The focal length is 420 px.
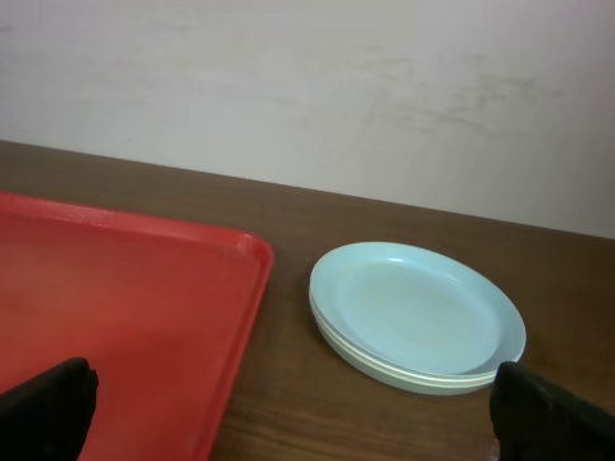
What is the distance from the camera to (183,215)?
0.51m

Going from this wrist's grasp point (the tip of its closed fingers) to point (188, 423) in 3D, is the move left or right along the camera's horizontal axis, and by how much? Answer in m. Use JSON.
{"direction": "left", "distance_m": 0.074}

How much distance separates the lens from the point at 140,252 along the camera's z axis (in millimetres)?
425

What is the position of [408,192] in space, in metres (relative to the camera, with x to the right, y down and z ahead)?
(0.147, -0.056, 0.617)

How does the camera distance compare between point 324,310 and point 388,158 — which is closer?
point 324,310

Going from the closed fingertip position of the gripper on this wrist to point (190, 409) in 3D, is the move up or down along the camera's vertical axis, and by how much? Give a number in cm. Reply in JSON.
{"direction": "down", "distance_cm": 8.6}

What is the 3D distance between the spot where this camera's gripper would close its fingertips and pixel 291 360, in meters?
0.24

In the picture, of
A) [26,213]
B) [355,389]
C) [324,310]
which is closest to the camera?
[355,389]

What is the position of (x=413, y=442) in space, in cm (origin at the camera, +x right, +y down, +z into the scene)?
(7.0, 14.2, 28.0)

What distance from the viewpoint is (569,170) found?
57.6 centimetres

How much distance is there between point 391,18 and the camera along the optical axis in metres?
0.52

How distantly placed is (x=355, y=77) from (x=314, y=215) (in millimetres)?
192

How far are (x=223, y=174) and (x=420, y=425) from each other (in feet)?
1.51

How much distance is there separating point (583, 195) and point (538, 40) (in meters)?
0.22

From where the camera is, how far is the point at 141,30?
0.56 meters

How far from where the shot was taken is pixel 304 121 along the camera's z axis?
587 millimetres

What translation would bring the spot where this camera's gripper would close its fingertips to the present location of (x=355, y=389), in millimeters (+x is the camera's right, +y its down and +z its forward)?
(40, 84, 217)

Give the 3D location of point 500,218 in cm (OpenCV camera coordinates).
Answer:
(28.1, -1.8, 61.7)

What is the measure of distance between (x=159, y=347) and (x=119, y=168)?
38.3 cm

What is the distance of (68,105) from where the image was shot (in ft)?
2.02

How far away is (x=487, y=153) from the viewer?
1.896ft

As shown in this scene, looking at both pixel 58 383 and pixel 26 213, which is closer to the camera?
pixel 58 383

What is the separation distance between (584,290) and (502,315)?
16.9cm

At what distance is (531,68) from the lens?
0.53m

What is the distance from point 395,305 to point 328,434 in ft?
0.49

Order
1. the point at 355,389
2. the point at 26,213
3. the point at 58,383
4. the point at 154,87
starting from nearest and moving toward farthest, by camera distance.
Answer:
the point at 58,383 < the point at 355,389 < the point at 26,213 < the point at 154,87

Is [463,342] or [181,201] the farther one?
[181,201]
